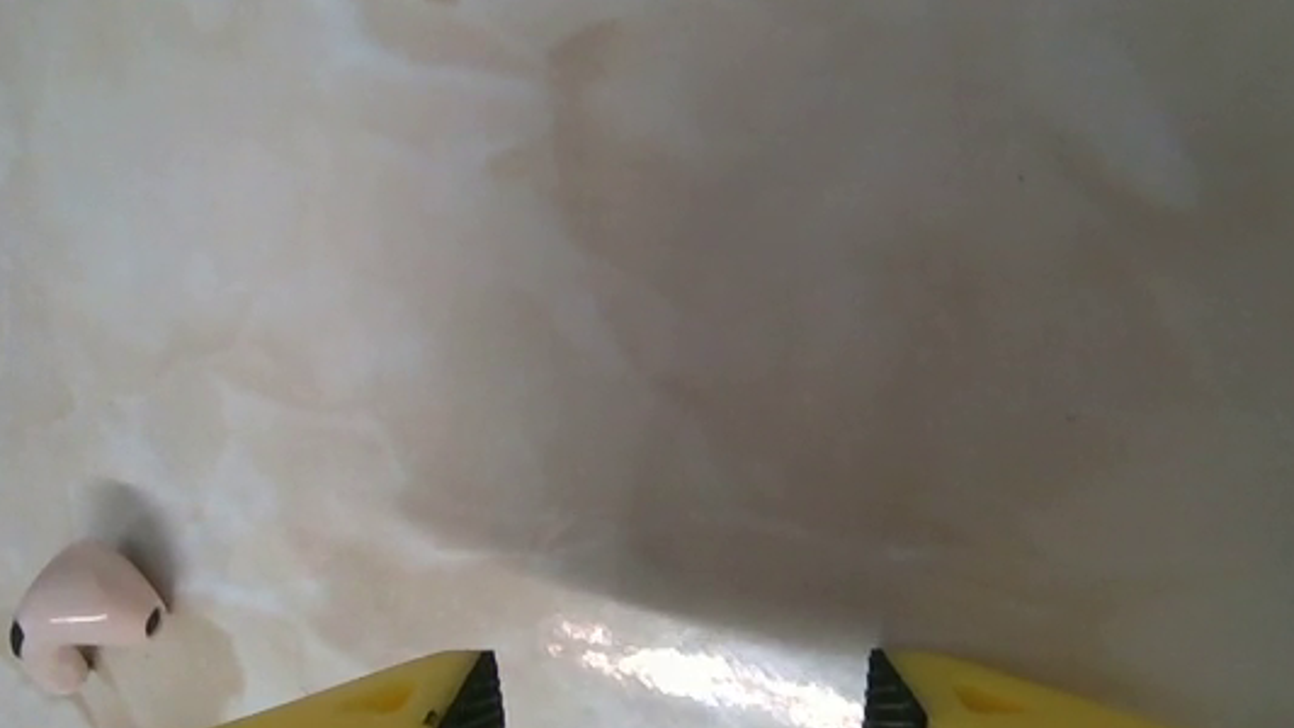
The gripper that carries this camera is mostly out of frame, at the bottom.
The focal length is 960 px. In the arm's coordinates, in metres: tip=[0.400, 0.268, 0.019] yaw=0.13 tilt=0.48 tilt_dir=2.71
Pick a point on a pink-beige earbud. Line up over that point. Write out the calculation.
Pink-beige earbud: pixel (88, 600)
Spot straight below the gripper: (716, 659)
Gap right in the picture ≈ -0.083 m
Gap up in the picture ≈ -0.005 m, ignoring height (the point only appears above the landing spot because of the viewpoint)
Picture right, in the arm's axes = (cos(yaw), sin(yaw)) = (cos(0.13), sin(0.13)) = (0.992, 0.130)
Picture up, in the arm's axes = (-sin(yaw), cos(yaw)) = (-0.130, 0.992)
Move = gap right · picture right + gap up · picture up = -0.083 · (0.992, 0.130) + (-0.005) · (-0.130, 0.992) = (-0.082, -0.016) m
Target = tip + move = (0.400, 0.268) + (-0.082, -0.016) = (0.318, 0.252) m
Length of the move = √((-0.082)² + (-0.016)²) = 0.084 m
Lined up before moving (within 0.02 m)? 0.084 ≥ 0.02, so no
